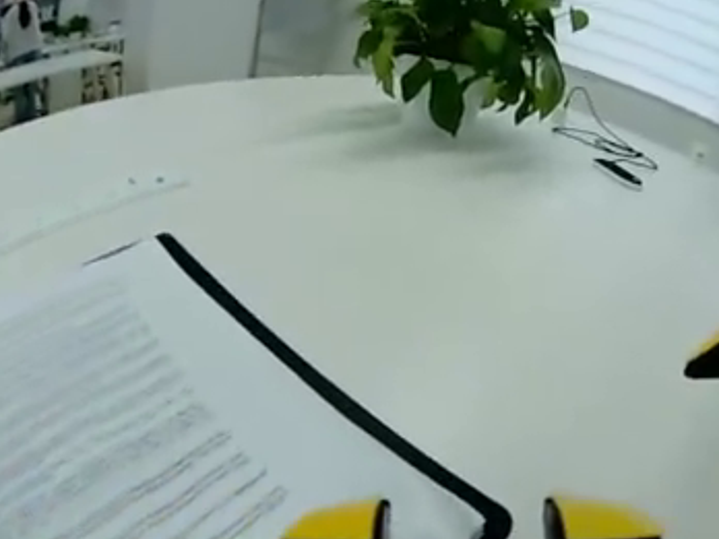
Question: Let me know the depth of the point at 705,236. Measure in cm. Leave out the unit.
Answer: 51.0

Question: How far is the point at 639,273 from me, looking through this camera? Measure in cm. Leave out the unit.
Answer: 36.6

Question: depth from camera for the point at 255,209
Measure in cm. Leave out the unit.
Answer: 38.8

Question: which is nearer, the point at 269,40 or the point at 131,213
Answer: point at 131,213

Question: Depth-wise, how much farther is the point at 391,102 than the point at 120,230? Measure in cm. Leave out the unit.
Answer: 57.9

